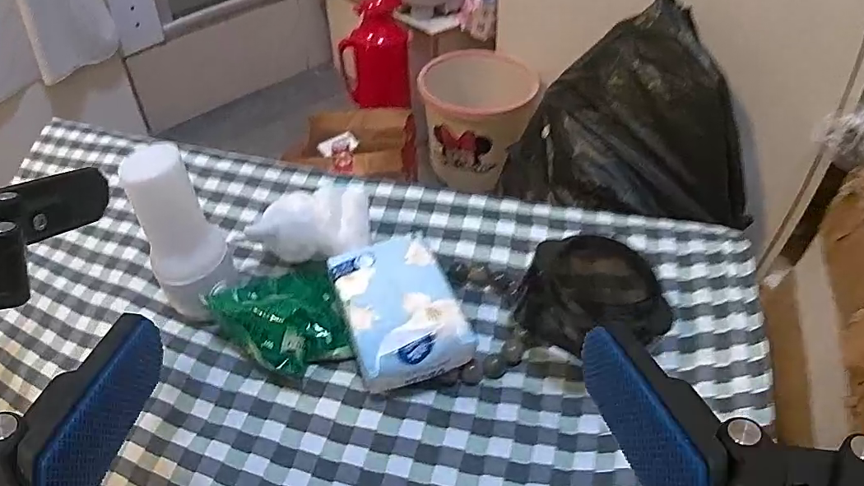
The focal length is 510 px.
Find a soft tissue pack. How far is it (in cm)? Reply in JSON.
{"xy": [408, 327], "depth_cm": 21.9}
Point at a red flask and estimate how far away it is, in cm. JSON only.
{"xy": [376, 79], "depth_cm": 104.6}
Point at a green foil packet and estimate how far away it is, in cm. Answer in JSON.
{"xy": [290, 324], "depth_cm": 23.0}
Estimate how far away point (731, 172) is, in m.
0.56
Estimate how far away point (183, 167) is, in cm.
22.8
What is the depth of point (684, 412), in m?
0.07
